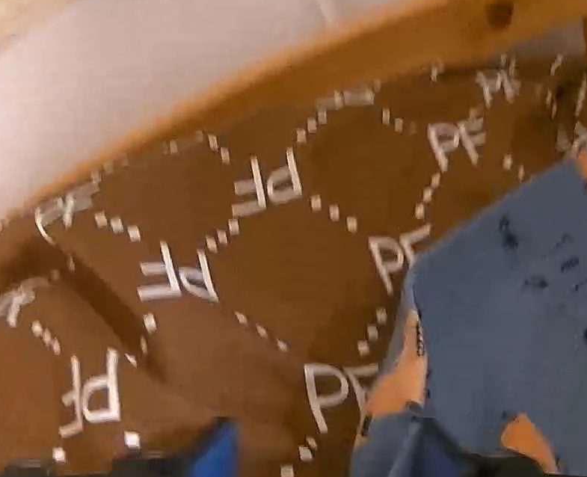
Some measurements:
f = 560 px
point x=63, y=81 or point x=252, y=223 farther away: Point x=63, y=81
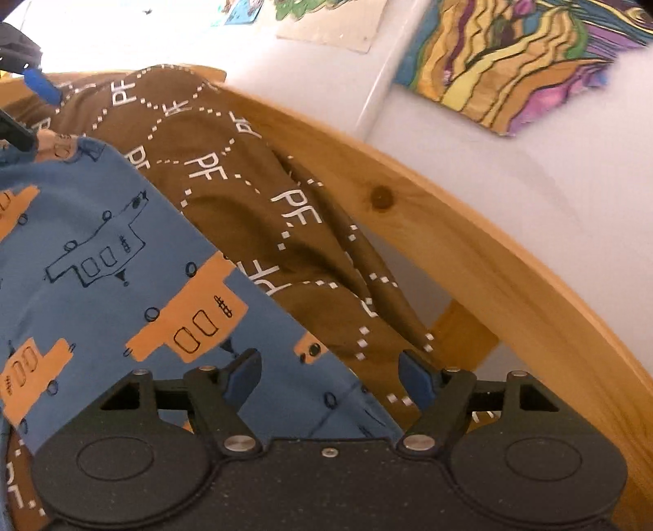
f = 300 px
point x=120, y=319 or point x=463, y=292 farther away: Point x=463, y=292
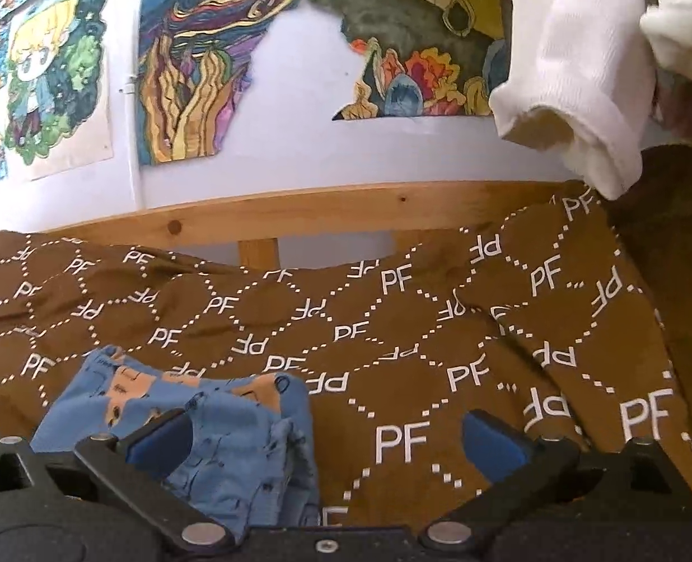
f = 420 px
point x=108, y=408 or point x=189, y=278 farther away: Point x=189, y=278
